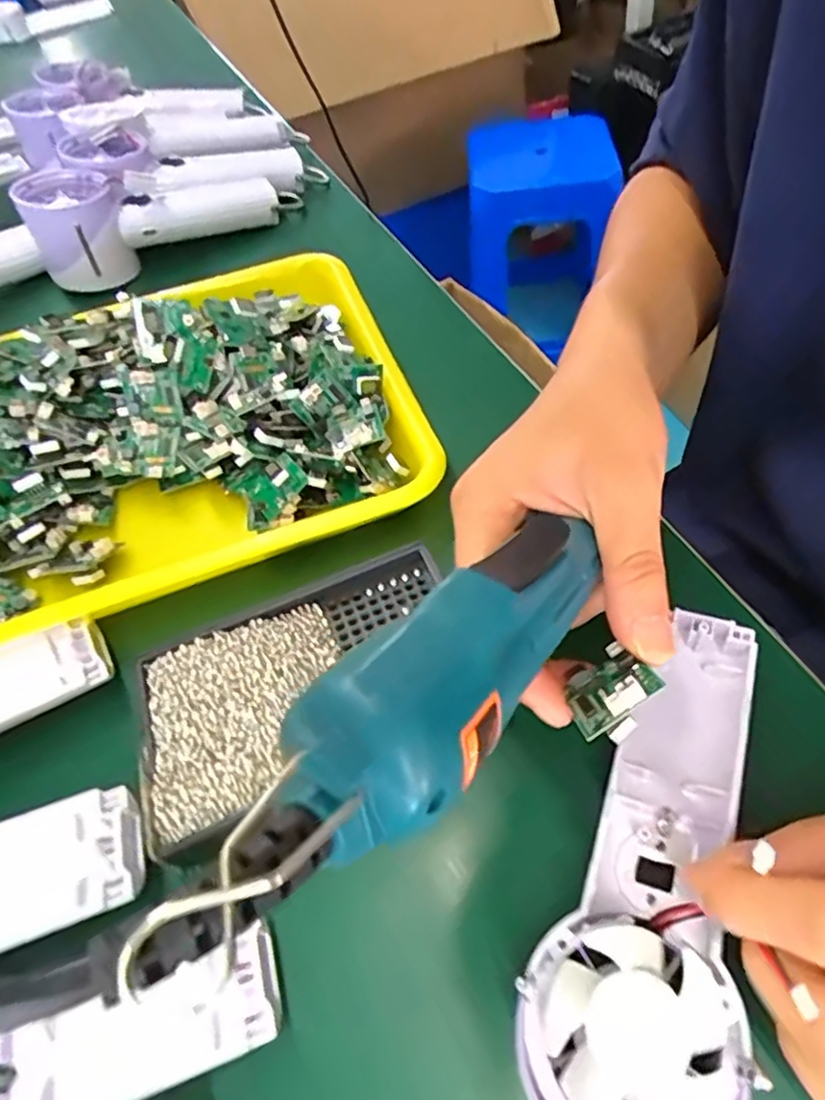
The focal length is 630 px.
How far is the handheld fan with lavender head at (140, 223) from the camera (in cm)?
48.1
